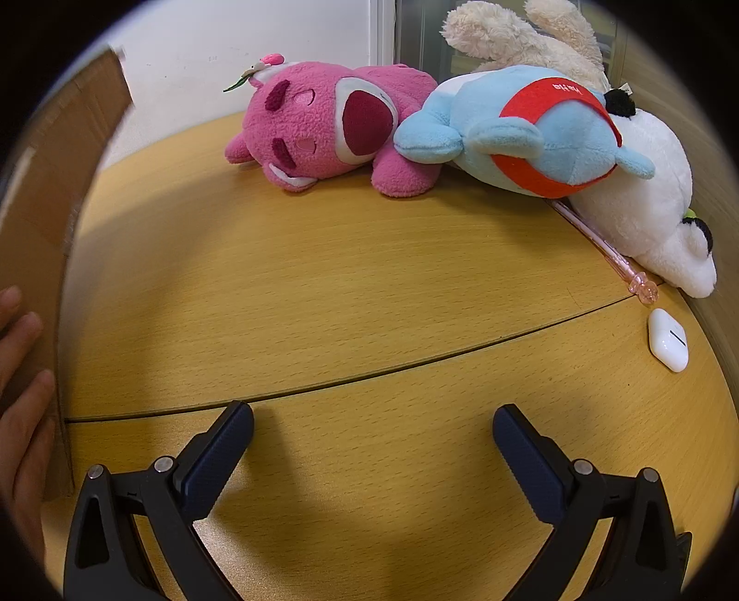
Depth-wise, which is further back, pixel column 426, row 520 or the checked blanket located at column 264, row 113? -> checked blanket not found
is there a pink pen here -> yes
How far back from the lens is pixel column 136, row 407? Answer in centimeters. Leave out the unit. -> 10.0
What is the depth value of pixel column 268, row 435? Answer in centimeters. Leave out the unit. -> 10.0
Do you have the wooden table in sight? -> yes
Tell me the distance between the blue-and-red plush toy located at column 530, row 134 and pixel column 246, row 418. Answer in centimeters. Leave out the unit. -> 18.1
